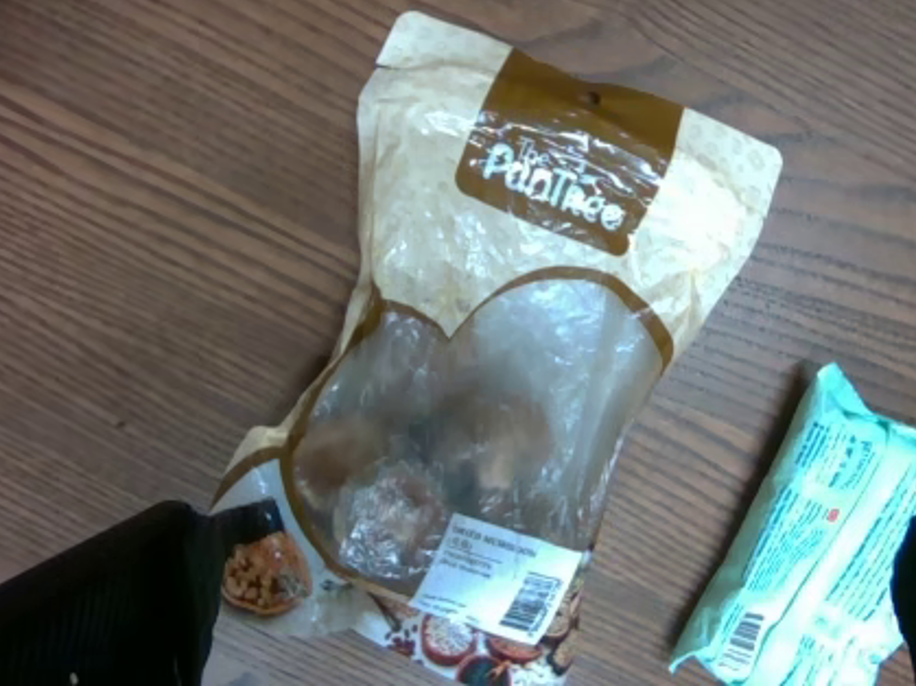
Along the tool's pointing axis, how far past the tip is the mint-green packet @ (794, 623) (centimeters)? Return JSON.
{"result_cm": 11.1}
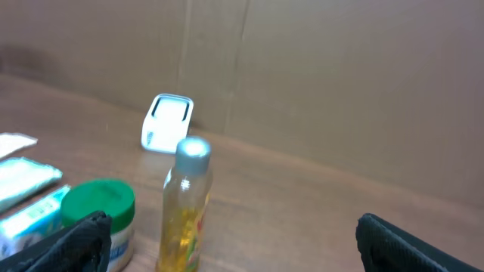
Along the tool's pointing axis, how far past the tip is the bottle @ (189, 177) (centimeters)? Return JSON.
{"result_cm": 11.0}
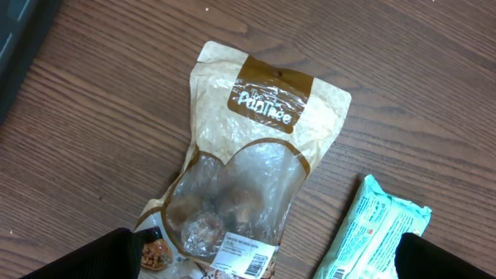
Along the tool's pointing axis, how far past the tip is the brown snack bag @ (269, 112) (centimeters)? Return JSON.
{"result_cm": 17.1}
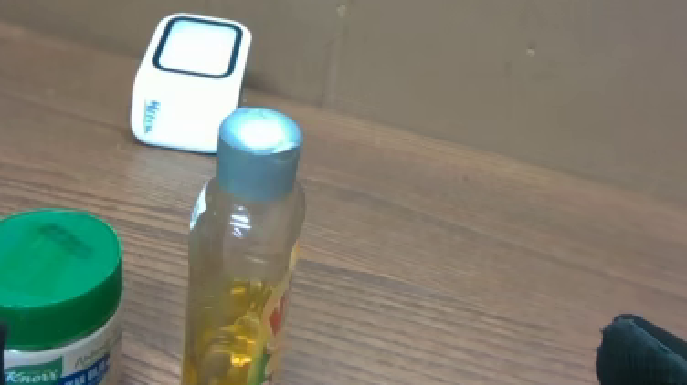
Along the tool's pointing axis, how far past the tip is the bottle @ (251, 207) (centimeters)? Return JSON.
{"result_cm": 11.3}
